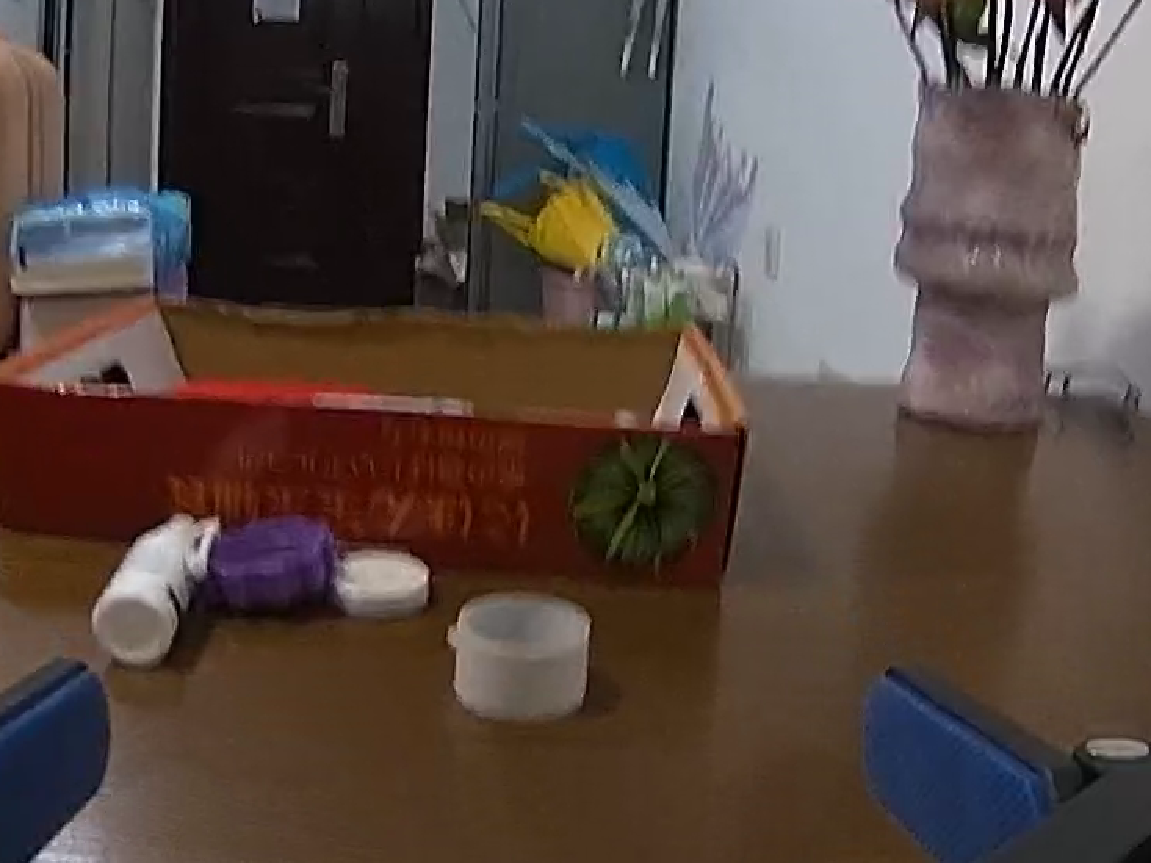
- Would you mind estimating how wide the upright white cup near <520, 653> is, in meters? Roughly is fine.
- 0.04 meters
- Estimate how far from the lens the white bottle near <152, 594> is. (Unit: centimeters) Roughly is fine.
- That's 38 centimeters.
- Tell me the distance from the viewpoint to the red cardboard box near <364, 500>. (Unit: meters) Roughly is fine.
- Roughly 0.47 meters.
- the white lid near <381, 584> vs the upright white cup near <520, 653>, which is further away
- The white lid is the more distant one.
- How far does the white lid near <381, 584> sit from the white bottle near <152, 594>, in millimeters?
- Somewhere around 95 millimeters.
